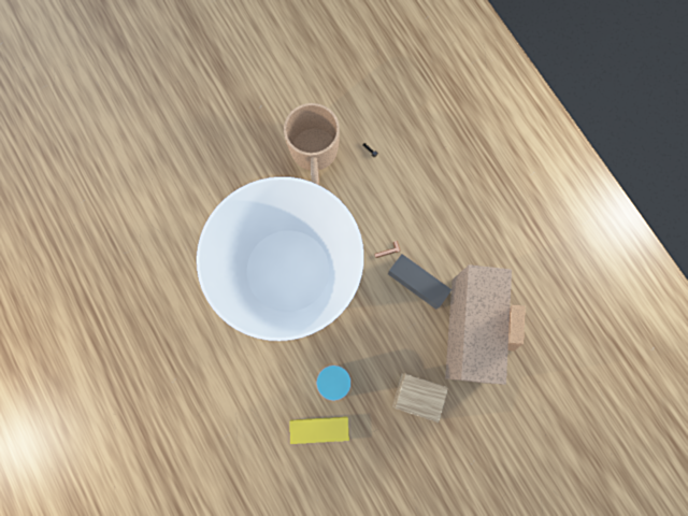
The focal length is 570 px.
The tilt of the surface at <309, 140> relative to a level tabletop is 0 degrees.
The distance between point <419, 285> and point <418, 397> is 0.150 m.
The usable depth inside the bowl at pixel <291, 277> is 0.100 m.
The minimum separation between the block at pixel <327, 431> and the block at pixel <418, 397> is 0.062 m.
